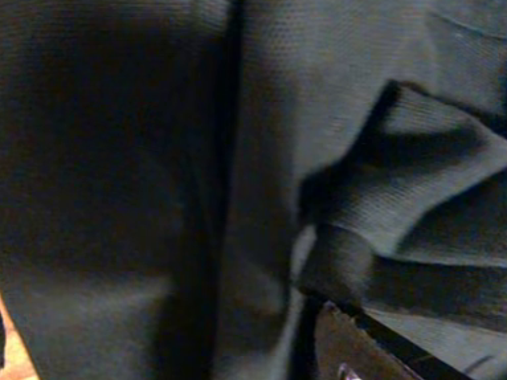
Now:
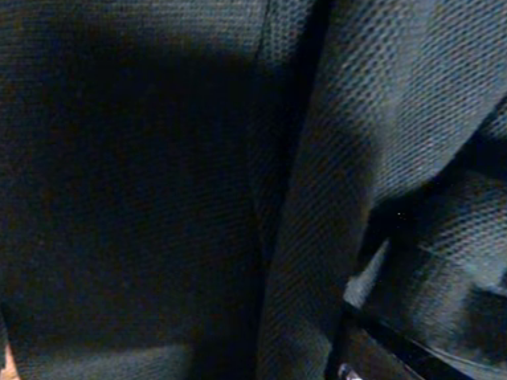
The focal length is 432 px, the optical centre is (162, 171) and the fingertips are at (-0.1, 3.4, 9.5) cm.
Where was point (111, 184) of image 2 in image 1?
[89, 167]
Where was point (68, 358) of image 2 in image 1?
[57, 309]
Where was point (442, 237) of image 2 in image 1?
[348, 214]
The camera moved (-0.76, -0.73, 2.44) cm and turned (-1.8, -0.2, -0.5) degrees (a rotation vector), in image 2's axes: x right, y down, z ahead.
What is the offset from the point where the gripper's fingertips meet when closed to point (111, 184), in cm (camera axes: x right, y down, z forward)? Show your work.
In image 1: (89, 167)
Lens distortion: small
Corrected for the turn = (89, 167) rotated by (1.8, 0.2, 0.5) degrees = (91, 153)
Shift in y = 153 − 184 = -31 px
Pixels from centre = 153 − 171 = -18 px
Depth = (focal length × move down − pixels from centre × move ahead) / shift = (432 × (-0.73) − (-18) × 2.44) / (-31) = (-315.36 − (-43.92)) / (-31) = -271.44 / (-31) = 8.8 cm
Right of the camera = (x − centre x) × depth / focal length = (111 − 162) × 8.8 / 432 = -1.0 cm
Down from the camera = (y − centre y) × depth / focal length = (184 − 171) × 8.8 / 432 = 0.3 cm
Offset = (right, down, depth) − fingertips = (-1.0, 0.3, 8.8) − (-0.1, 3.4, 9.5) = (-0.9, -3.1, -0.7) cm
If I closed now, would that point be between the fingertips? no
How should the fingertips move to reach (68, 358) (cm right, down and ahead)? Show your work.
In image 1: (57, 309)
Lens distortion: small
Corrected for the turn = (57, 309) rotated by (1.8, 0.2, 0.5) degrees = (58, 293)
Shift in y = 293 − 358 = -65 px
Pixels from centre = 293 − 171 = 122 px
Depth = (focal length × move down − pixels from centre × move ahead) / shift = (432 × (-0.73) − 122 × 2.44) / (-65) = (-315.36 − 297.68) / (-65) = -613.04 / (-65) = 9.4 cm
Right of the camera = (x − centre x) × depth / focal length = (68 − 162) × 9.4 / 432 = -2.0 cm
Down from the camera = (y − centre y) × depth / focal length = (358 − 171) × 9.4 / 432 = 4.1 cm
Offset = (right, down, depth) − fingertips = (-2.0, 4.1, 9.4) − (-0.1, 3.4, 9.5) = (-1.9, 0.7, -0.1) cm
If I closed now, would that point be between the fingertips? yes
